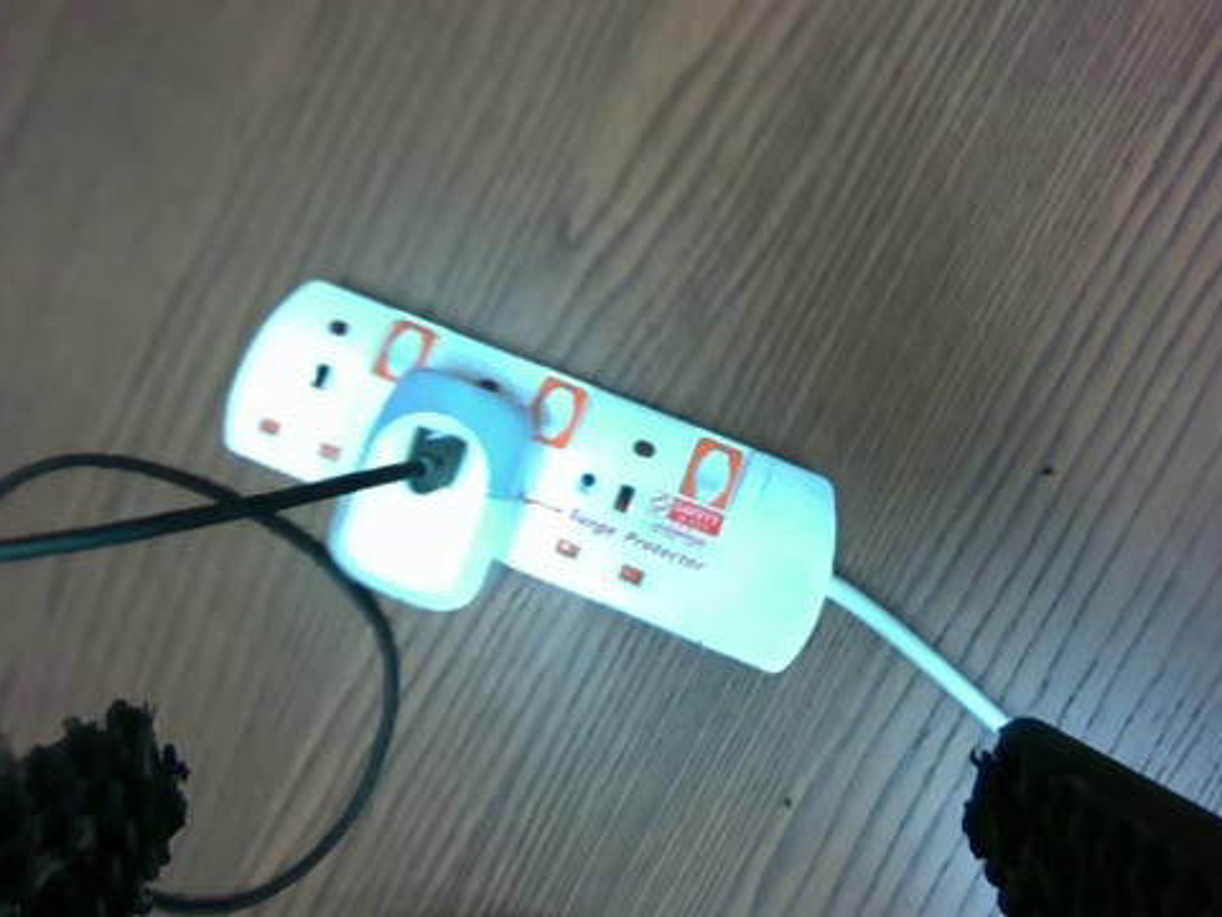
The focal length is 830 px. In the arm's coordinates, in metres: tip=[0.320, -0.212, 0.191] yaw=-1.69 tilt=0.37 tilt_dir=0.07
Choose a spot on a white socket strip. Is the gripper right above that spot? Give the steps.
White socket strip: at (670, 523)
Where the gripper would land: (636, 530)
Offset right in the picture: about 0.011 m
Offset up in the picture: about 0.002 m
Picture right, in the arm's axes = (cos(yaw), sin(yaw)) = (cos(-1.69), sin(-1.69)) = (-0.119, -0.993)
Picture up, in the arm's axes = (-sin(yaw), cos(yaw)) = (0.993, -0.119)
Move = offset right * picture right + offset up * picture up = 0.011 * (-0.119, -0.993) + 0.002 * (0.993, -0.119) = (0.001, -0.011) m
New position = tip + move = (0.320, -0.212) + (0.001, -0.011) = (0.321, -0.223) m
Length of the move = sqrt(0.001^2 + (-0.011)^2) = 0.011 m
Lined up (within 0.02 m)? 0.011 < 0.02, so yes
